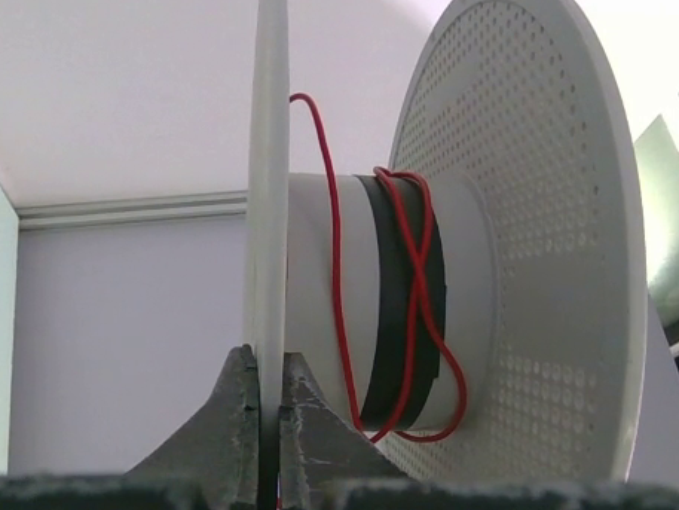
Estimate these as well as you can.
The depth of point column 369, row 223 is seven inches.
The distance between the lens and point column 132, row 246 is thirty-seven inches.
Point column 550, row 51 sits six inches from the camera.
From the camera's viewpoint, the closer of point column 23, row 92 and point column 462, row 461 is point column 462, row 461.
